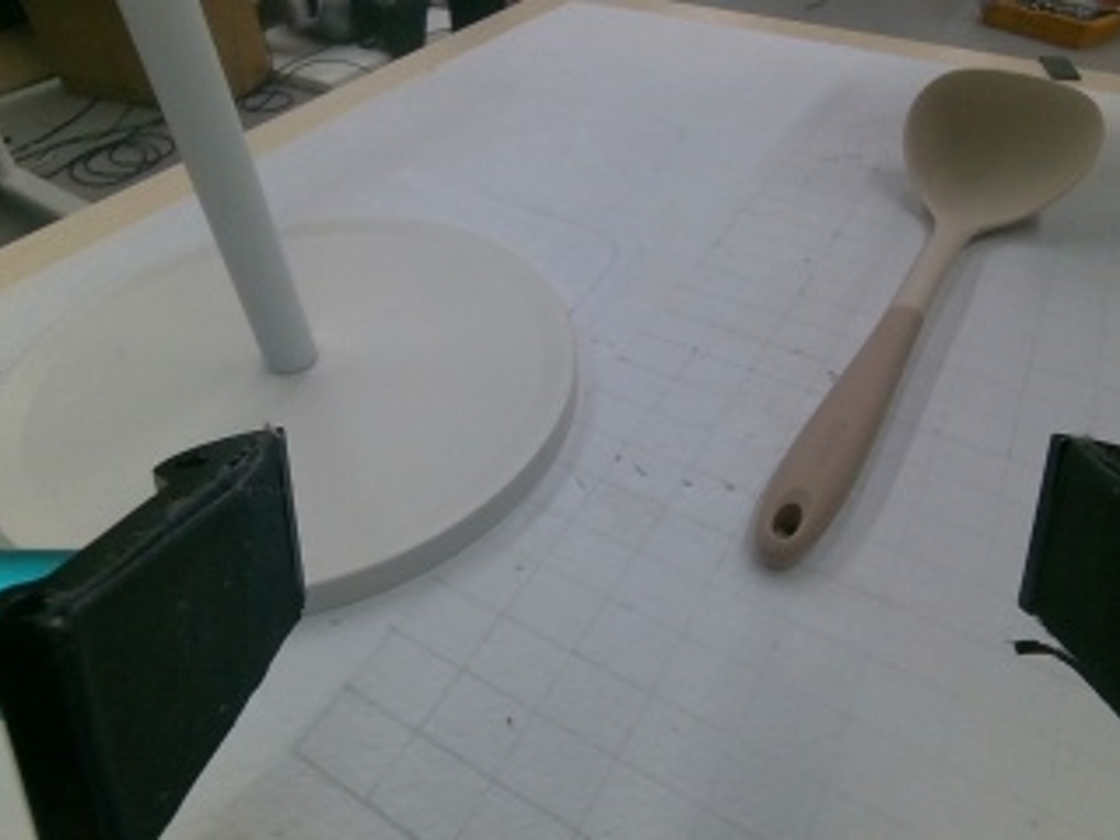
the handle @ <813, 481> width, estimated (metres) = 0.02
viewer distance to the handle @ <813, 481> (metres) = 0.24
